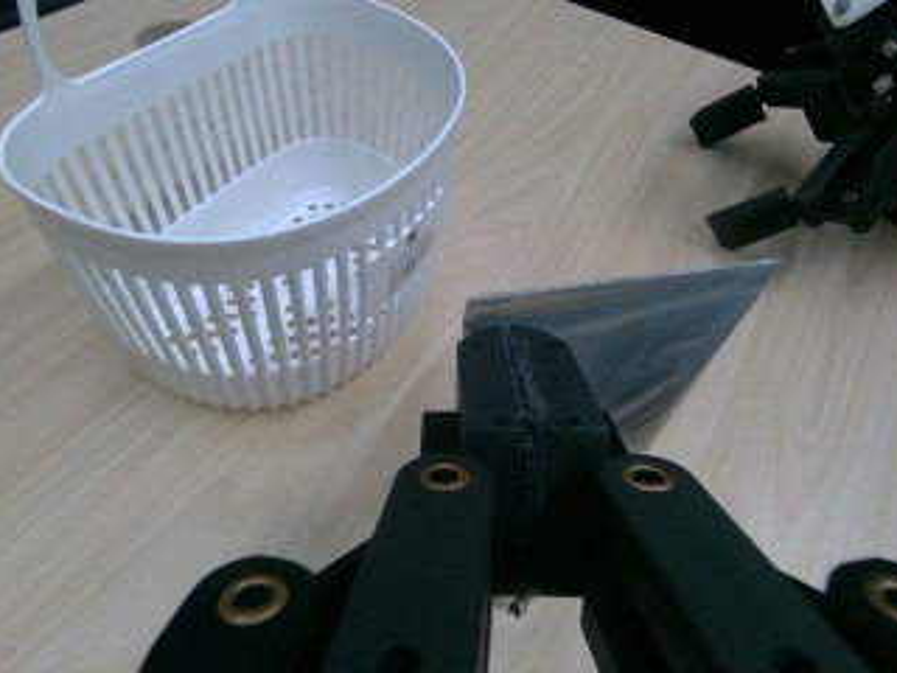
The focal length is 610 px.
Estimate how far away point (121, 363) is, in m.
0.253
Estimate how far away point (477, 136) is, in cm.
37.7
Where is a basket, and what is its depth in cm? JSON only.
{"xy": [228, 169], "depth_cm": 27.5}
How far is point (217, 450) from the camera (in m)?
0.234
